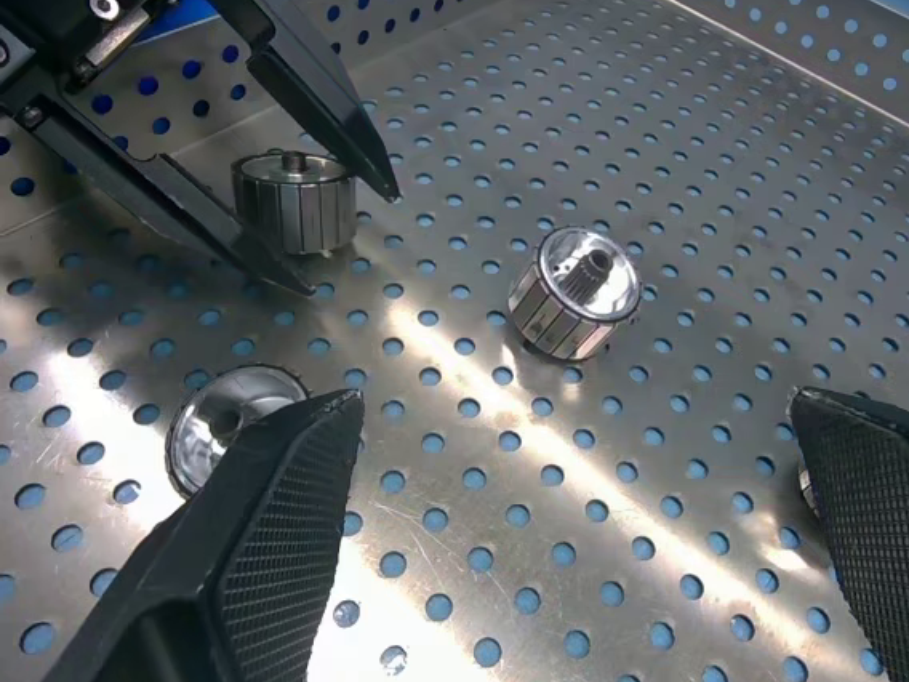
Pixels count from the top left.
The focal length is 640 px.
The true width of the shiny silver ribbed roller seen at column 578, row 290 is 5 centimetres.
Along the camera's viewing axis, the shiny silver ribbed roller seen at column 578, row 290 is 21 centimetres out.
